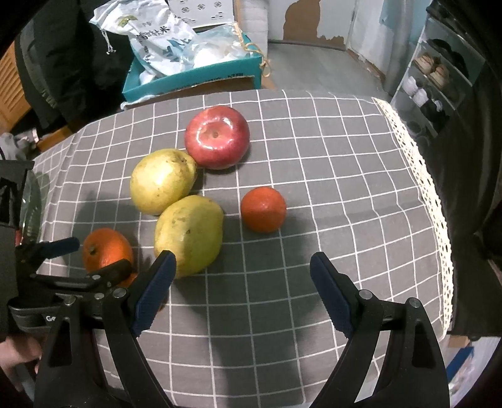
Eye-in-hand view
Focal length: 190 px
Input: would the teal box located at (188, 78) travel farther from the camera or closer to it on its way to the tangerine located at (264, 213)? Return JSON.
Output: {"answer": "closer"}
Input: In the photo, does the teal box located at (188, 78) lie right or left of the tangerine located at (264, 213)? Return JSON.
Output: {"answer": "left"}
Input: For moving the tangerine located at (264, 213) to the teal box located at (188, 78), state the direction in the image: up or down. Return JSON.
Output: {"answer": "up"}
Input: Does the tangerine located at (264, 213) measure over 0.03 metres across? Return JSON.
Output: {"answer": true}
